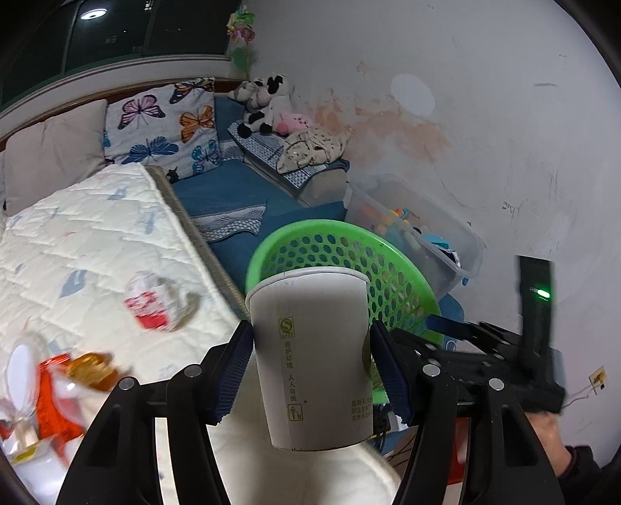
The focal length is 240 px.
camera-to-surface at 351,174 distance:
1.010 metres
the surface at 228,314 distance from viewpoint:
0.222 metres
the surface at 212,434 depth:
0.139 metres
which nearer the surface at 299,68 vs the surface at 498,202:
the surface at 498,202
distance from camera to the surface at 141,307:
0.156 metres
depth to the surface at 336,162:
0.947 metres
